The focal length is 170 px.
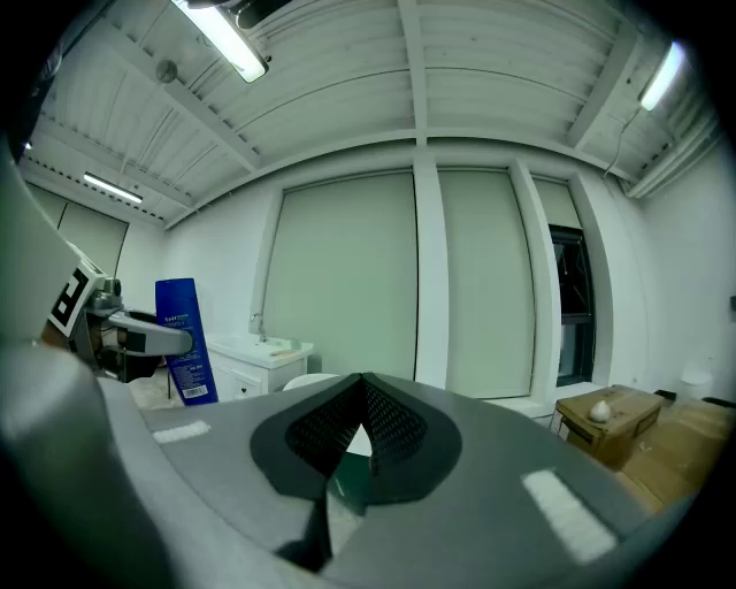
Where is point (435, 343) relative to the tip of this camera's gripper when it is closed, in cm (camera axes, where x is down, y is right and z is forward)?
(28.9, 46.2, 102.2)

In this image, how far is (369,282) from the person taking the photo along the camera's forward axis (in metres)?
1.431

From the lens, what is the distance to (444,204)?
4.528ft

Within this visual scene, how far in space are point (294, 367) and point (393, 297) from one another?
2.951 ft

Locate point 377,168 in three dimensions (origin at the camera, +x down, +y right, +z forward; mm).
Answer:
(-1269, 91, 1545)

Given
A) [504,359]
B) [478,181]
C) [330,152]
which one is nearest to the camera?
[504,359]

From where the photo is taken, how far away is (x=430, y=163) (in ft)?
4.324

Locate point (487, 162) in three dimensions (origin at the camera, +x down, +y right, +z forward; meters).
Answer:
(-1.265, 1.141, 1.256)

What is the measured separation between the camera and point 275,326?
1.576 meters

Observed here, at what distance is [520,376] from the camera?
1045mm

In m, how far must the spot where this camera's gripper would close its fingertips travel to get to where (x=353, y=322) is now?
1.323

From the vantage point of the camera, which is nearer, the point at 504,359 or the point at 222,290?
the point at 504,359

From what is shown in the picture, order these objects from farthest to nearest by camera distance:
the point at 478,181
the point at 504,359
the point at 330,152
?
the point at 330,152 → the point at 478,181 → the point at 504,359

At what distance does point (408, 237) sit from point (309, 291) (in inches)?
39.14

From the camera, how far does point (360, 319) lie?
140.4 centimetres

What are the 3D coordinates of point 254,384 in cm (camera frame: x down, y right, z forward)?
(53.4, -66.8, 84.6)

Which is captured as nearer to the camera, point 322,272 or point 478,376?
point 478,376

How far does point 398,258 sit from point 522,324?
3.771 feet

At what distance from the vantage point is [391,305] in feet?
4.481

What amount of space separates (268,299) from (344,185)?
141.7 centimetres

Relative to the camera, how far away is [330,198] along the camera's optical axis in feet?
5.430

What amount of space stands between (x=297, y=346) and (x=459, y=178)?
206.0 cm

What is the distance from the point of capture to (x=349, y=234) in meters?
1.540

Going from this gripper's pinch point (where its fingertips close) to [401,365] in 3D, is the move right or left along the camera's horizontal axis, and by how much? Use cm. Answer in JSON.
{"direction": "right", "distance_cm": 26.3}

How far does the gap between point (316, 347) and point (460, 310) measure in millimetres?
1226

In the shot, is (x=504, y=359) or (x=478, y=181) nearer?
(x=504, y=359)

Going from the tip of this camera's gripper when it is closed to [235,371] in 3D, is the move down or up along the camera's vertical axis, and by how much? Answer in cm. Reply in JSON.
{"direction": "down", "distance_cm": 43.7}
